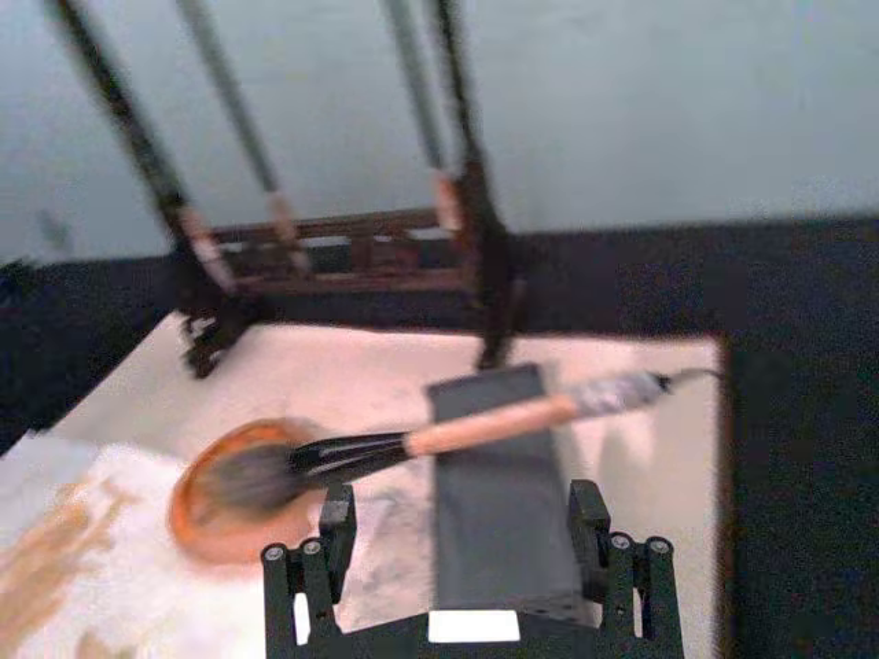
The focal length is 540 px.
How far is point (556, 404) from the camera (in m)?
0.219
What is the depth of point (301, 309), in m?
0.499
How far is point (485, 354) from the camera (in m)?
0.343
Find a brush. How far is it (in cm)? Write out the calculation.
Position in the image: (264, 477)
Edges: (208, 492), (701, 369)
Span in the image = sqrt((701 - 208)**2 + (492 - 369)**2) = 508 px
Physical span ~ 29.1 cm
Depth = focal length * physical span / span in the image = 540 * 29.1 / 508 = 30.9 cm
